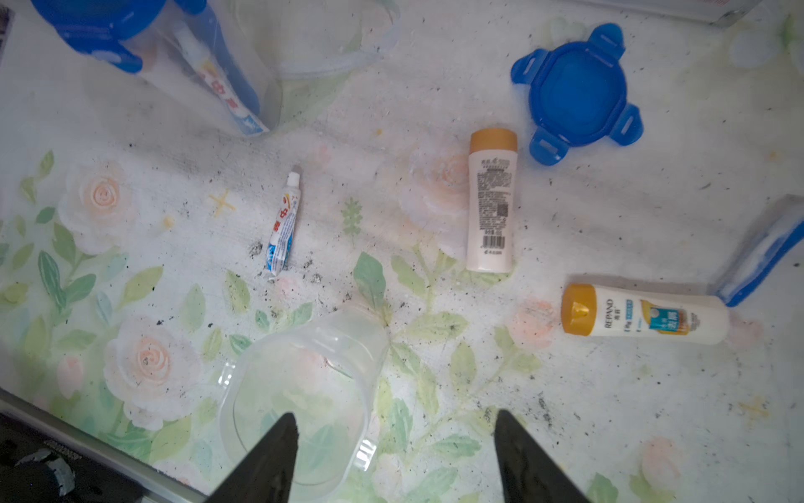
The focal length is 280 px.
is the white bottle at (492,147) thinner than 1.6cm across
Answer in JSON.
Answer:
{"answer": false}
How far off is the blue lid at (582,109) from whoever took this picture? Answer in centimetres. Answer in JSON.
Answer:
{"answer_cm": 26.2}
